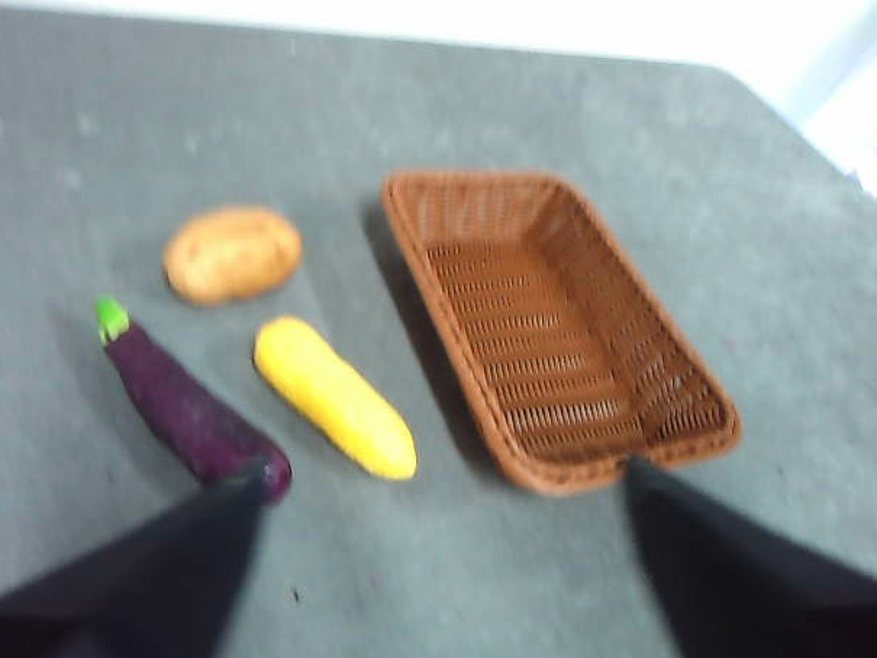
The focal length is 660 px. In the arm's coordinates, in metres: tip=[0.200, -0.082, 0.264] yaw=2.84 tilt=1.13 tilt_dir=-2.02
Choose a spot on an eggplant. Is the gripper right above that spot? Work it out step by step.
Eggplant: pixel (190, 409)
Going straight down, the gripper lands: below the image
Error right in the image ≈ -0.086 m
Error up in the image ≈ 0.156 m
Image right, in the arm's axes = (cos(yaw), sin(yaw)) = (cos(2.84), sin(2.84)) = (-0.955, 0.297)
Image up, in the arm's axes = (-sin(yaw), cos(yaw)) = (-0.297, -0.955)
Move = error right × image right + error up × image up = -0.086 × (-0.955, 0.297) + 0.156 × (-0.297, -0.955) = (0.036, -0.175) m
New position = tip + move = (0.200, -0.082) + (0.036, -0.175) = (0.236, -0.257) m
Distance to move = √(0.036² + (-0.175)²) = 0.179 m
Lined up (within 0.02 m)? 0.179 ≥ 0.02, so no
